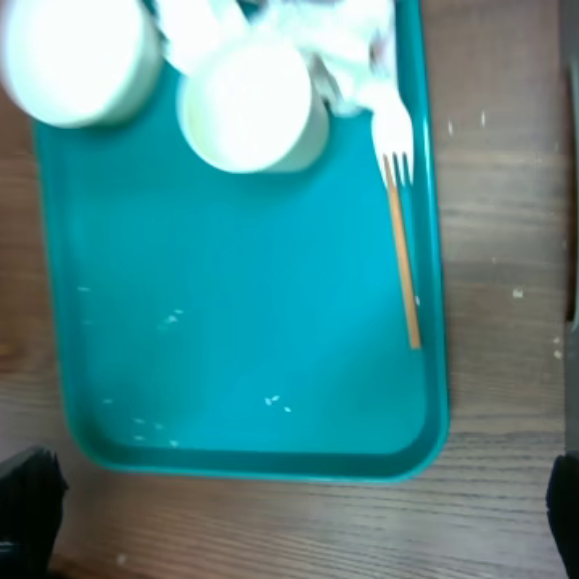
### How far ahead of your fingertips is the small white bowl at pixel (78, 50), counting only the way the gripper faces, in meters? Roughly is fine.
About 0.35 m

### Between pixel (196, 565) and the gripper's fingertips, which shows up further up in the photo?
The gripper's fingertips

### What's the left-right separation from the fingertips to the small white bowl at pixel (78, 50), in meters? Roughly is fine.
0.17 m left

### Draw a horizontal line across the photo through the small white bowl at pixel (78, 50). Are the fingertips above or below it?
Below

